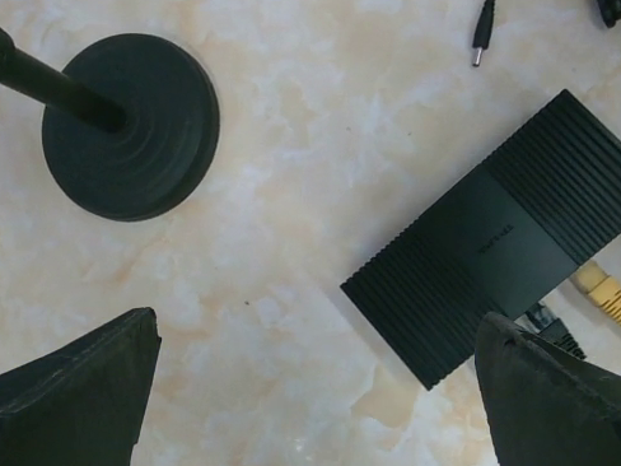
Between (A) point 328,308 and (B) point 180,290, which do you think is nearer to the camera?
(A) point 328,308

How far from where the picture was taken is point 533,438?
0.106m

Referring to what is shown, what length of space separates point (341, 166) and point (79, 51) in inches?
6.71

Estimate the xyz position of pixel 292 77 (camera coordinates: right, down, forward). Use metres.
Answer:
(-0.010, -0.087, 0.311)

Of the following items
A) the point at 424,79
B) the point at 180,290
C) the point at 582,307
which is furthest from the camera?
the point at 180,290

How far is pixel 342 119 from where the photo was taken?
11.89 inches

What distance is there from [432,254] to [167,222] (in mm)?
154

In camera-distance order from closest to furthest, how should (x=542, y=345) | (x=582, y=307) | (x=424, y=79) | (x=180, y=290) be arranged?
1. (x=542, y=345)
2. (x=582, y=307)
3. (x=424, y=79)
4. (x=180, y=290)

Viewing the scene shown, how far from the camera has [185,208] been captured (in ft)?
1.046

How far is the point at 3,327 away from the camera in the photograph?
1.114 ft

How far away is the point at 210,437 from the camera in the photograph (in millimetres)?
302

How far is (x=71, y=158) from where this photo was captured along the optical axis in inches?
12.54

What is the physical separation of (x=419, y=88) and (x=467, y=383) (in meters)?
0.155

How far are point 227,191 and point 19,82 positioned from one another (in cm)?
11.7

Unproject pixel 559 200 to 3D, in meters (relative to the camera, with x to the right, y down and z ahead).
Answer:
(0.112, -0.014, 0.247)

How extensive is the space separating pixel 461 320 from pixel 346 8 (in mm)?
180

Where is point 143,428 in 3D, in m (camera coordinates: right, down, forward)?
(-0.097, 0.113, 0.311)

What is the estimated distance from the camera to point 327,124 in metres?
0.304

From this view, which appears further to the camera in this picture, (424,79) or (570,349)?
(424,79)

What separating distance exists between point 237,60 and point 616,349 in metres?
0.252

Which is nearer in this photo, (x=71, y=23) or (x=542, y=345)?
(x=542, y=345)

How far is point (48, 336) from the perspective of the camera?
331 mm

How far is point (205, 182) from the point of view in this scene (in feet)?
1.041
